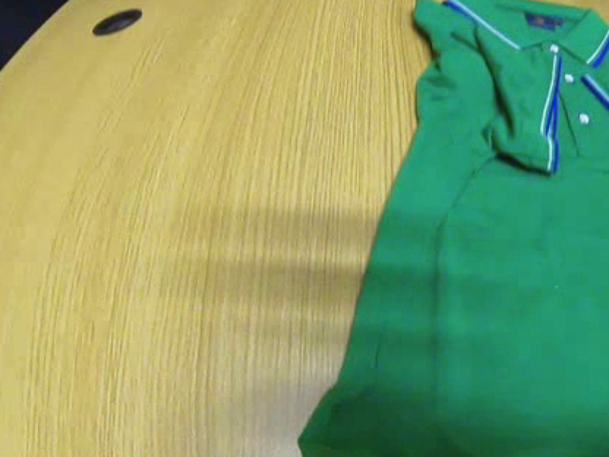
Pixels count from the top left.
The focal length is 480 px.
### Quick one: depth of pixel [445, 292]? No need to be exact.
about 9 in

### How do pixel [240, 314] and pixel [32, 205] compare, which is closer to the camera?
pixel [240, 314]

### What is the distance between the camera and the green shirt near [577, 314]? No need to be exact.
about 9 in

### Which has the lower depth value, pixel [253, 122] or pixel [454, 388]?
pixel [454, 388]

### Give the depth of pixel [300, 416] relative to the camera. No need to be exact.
about 8 in

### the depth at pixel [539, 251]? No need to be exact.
about 9 in

